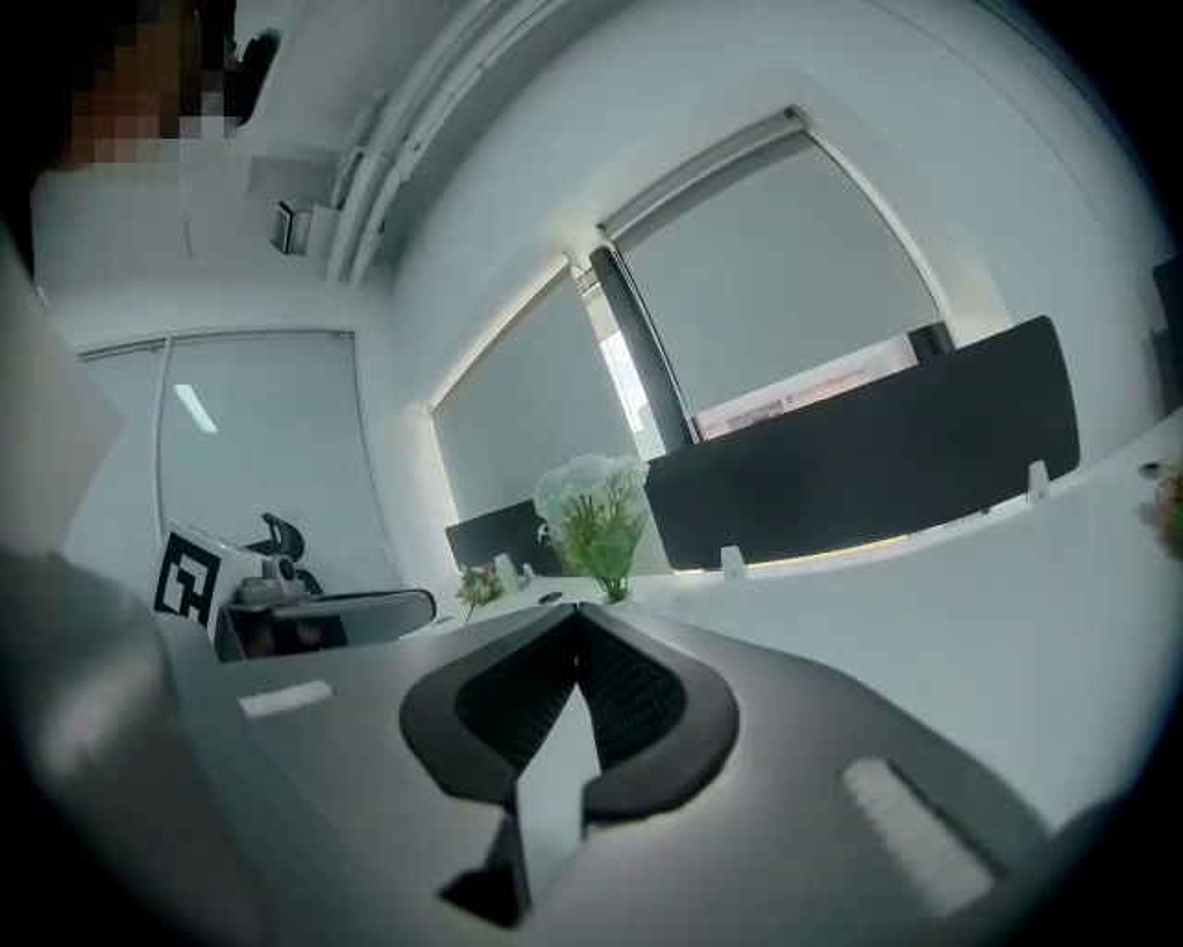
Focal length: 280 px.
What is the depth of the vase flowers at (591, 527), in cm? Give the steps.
Real size ≈ 13.0 cm
Edges: (591, 455), (591, 578)
Apparent size = 578 - 455 = 123 px
Distance from the camera = focal length * real size / apparent size = 280 * 13.0 / 123 = 29.6 cm
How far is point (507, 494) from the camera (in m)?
1.182
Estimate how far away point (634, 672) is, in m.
0.065
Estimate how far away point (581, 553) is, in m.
0.291
